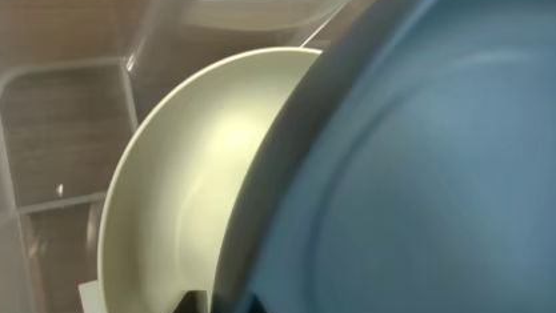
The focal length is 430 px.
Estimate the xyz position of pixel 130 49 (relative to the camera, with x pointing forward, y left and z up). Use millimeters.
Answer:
(244, 86, 62)

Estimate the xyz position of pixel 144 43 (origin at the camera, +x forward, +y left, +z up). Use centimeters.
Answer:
(24.8, 7.9, 6.7)

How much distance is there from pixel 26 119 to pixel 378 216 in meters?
0.189

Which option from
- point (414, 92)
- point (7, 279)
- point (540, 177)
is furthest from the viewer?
point (7, 279)

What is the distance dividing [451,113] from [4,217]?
0.684ft

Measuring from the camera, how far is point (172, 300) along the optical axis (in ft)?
0.689

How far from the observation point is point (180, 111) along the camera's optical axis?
209 mm

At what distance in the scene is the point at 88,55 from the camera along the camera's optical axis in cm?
23.3

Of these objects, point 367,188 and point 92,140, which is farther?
point 92,140

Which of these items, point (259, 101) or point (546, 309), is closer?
point (546, 309)

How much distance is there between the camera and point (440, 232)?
0.427 feet

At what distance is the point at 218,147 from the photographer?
0.231 metres

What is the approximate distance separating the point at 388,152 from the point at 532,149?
0.146ft

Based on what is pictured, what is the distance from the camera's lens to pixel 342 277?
0.125m

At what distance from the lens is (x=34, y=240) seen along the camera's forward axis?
8.27 inches

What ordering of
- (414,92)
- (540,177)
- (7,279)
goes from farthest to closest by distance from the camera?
(7,279) → (540,177) → (414,92)

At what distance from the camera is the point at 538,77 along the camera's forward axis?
12.3cm

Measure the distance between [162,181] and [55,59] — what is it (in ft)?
0.308

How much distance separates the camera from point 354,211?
120mm

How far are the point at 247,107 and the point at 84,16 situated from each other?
107 millimetres

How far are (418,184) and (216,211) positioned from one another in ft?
0.428

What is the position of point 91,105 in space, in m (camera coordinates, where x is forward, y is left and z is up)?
(0.230, 0.104, 0.028)

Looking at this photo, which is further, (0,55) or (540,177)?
(0,55)
